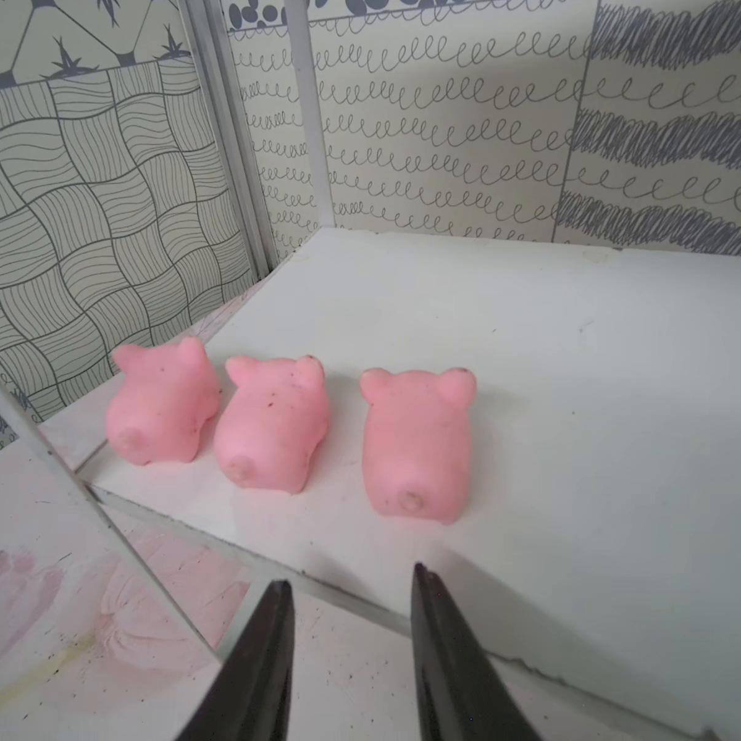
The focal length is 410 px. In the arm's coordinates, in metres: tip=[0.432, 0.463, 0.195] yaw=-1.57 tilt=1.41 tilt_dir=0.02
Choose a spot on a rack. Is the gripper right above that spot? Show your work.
Rack: pixel (659, 416)
Spot straight below the gripper: (354, 617)
Gap right in the image ≈ 0.098 m
Gap up in the image ≈ 0.051 m
Image right, in the arm's axes = (cos(yaw), sin(yaw)) = (cos(-1.57), sin(-1.57)) = (0.001, -1.000)
Image up, in the arm's axes = (-sin(yaw), cos(yaw)) = (1.000, 0.001)
Move = gap right × image right + gap up × image up = 0.098 × (0.001, -1.000) + 0.051 × (1.000, 0.001) = (0.051, -0.098) m
New position = tip + move = (0.432, 0.463) + (0.051, -0.098) = (0.483, 0.365) m
Length of the move = √(0.051² + (-0.098)²) = 0.110 m
Lined up (within 0.02 m)? 0.110 ≥ 0.02, so no
